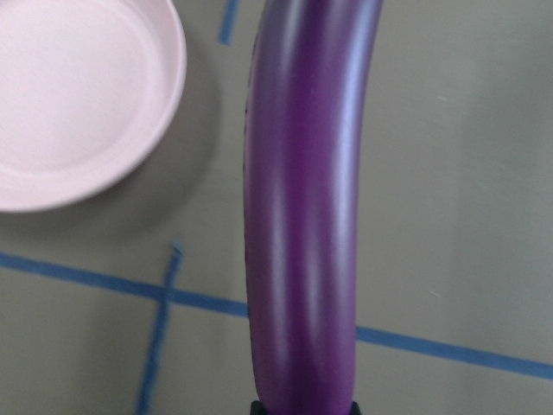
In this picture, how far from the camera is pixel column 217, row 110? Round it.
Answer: Pixel column 217, row 110 lies at roughly 32 cm from the camera.
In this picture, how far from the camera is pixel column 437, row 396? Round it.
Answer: Pixel column 437, row 396 lies at roughly 29 cm from the camera.
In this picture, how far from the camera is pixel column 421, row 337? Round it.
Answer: Pixel column 421, row 337 lies at roughly 30 cm from the camera.
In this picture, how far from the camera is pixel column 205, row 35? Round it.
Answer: Pixel column 205, row 35 lies at roughly 33 cm from the camera.
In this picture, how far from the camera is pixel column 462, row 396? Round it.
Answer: Pixel column 462, row 396 lies at roughly 29 cm from the camera.
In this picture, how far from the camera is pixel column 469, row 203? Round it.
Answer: Pixel column 469, row 203 lies at roughly 33 cm from the camera.
